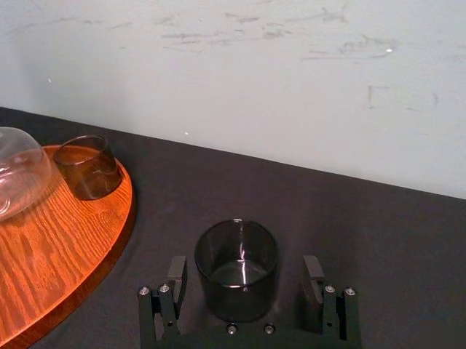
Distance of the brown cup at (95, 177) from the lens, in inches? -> 13.7 in
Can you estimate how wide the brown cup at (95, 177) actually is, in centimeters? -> 6.3 cm
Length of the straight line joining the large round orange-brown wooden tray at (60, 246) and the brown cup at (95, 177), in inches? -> 3.4 in
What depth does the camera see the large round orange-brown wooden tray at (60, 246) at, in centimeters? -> 30.9 cm
